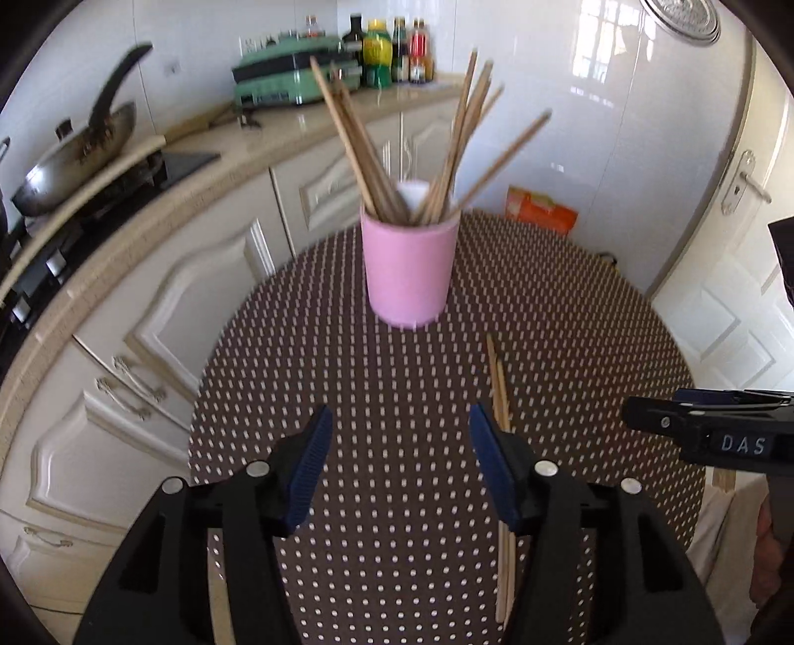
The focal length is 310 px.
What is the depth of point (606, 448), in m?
0.220
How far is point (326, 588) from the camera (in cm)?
16.0
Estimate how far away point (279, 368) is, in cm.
27.0
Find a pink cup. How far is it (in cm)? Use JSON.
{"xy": [406, 260], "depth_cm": 23.2}
